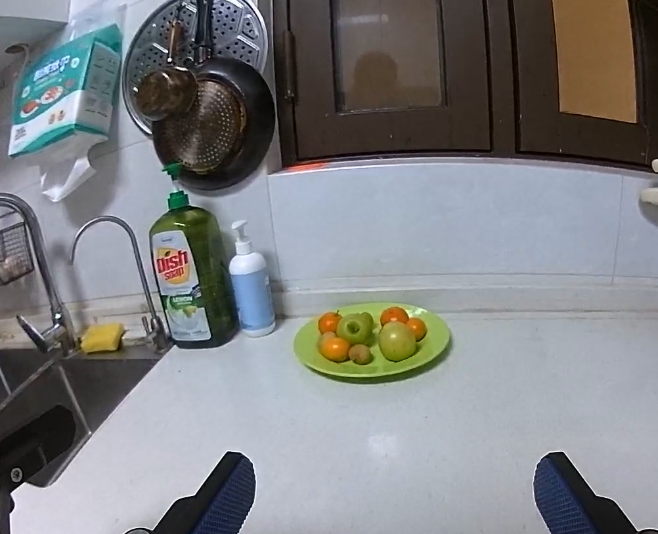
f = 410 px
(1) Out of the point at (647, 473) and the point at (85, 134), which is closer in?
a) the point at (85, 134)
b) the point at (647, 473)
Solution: b
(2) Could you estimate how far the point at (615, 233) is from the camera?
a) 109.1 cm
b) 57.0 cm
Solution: b
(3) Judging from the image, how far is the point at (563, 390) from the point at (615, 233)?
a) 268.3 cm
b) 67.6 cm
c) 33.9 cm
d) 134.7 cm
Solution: c
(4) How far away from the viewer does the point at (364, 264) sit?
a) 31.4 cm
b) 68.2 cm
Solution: b
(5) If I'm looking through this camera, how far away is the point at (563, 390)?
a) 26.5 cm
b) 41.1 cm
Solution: b
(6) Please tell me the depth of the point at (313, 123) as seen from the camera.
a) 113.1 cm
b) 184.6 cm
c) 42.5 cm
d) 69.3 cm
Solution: d
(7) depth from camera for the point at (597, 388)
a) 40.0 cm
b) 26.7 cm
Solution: a
